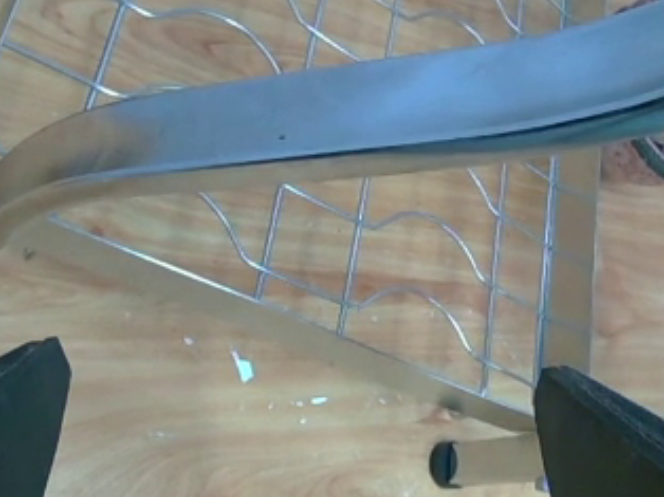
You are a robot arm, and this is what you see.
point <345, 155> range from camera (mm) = 142
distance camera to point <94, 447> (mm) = 305
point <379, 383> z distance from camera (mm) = 398
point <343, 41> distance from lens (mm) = 440
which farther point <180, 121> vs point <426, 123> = point <180, 121>
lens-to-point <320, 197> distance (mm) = 404
